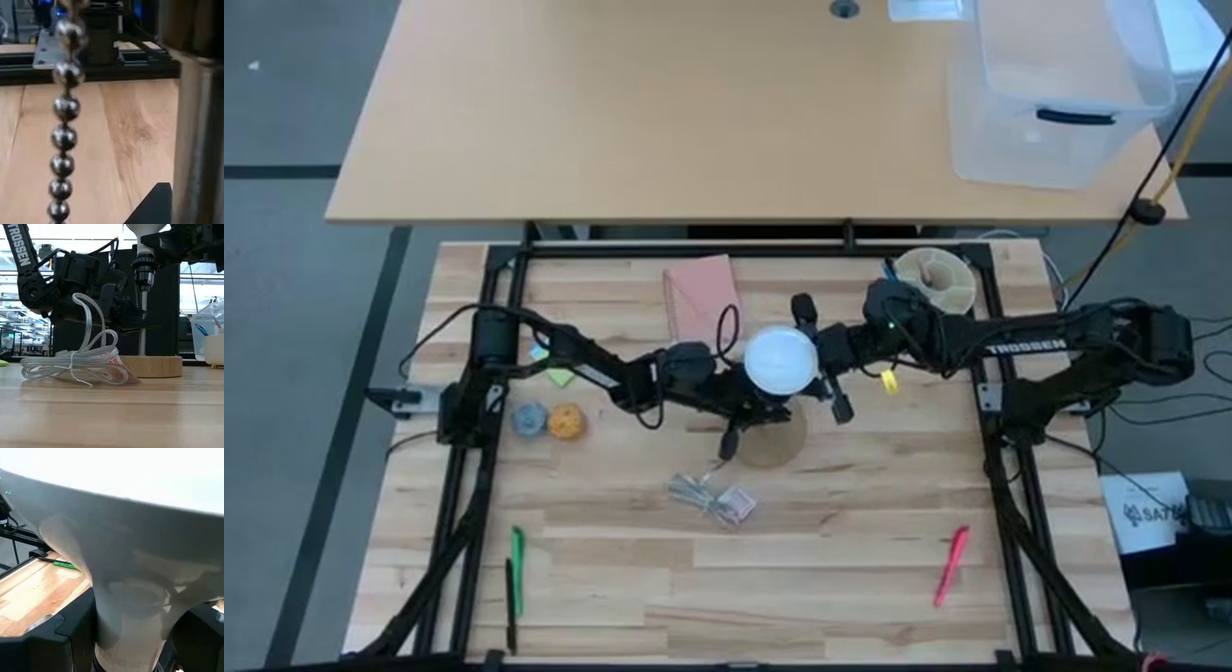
Tell me the distance between the camera and pixel (196, 165). Measure in inches. Format: JSON Answer: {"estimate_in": 2.2}
what depth is pixel (198, 101) at
Measure in inches. Format: JSON Answer: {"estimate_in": 2.1}
Estimate how far from the lens pixel (111, 64) is. Measure in inches. Format: JSON Answer: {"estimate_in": 18.7}
Pixel (40, 76) and pixel (215, 200): distance in inches? Format: JSON Answer: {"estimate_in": 17.2}
